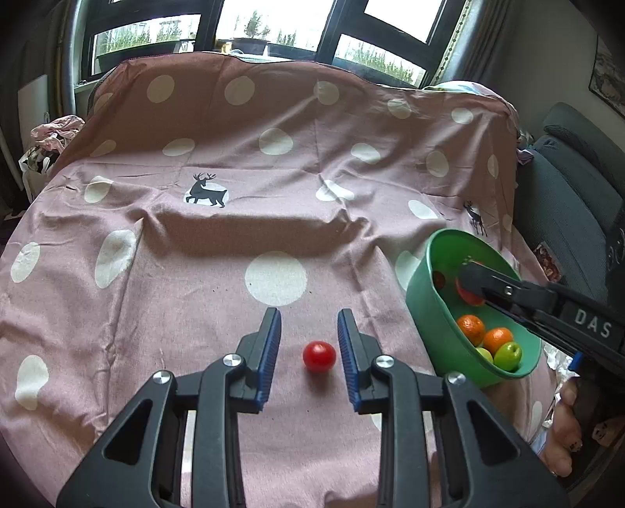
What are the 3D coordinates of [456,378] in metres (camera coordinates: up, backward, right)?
(-0.041, -0.062, 0.048)

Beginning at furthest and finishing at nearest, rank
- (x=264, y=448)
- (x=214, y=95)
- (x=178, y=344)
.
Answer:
(x=214, y=95) > (x=178, y=344) > (x=264, y=448)

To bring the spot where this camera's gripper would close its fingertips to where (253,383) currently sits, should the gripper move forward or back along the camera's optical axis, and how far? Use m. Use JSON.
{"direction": "back", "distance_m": 0.060}

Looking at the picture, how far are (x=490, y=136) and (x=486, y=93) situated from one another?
20.5 cm

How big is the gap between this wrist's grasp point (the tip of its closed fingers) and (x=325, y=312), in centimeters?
10.9

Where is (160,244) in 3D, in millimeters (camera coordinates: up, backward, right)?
(13, -221, -165)

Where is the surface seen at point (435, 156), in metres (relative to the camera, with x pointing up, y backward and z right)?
(0.245, -0.503, 0.303)

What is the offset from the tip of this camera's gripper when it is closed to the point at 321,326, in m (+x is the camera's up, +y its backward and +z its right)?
(-0.033, -0.094, 0.008)

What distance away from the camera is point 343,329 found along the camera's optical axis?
0.103 meters

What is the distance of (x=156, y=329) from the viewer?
0.176m

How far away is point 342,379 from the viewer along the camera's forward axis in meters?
0.190

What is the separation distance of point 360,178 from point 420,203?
136 millimetres

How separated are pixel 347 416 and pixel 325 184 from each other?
1.065 ft

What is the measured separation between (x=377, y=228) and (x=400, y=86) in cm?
128.3

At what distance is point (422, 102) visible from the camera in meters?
0.506

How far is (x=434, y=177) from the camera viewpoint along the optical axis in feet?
1.651

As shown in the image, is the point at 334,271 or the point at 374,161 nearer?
the point at 334,271

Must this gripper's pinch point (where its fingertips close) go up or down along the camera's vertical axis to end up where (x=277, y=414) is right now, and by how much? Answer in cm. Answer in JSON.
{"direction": "down", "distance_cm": 9.1}

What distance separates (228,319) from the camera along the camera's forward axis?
0.206 metres

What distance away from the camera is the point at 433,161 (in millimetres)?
505

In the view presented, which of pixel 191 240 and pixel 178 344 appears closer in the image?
pixel 178 344

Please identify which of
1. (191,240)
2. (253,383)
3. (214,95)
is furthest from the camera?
(214,95)

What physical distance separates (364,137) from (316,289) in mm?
403

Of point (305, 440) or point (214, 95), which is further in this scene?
point (214, 95)

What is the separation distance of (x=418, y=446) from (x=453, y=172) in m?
0.616

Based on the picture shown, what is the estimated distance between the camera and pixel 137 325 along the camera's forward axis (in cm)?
16.6

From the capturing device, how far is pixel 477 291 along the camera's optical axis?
115 mm
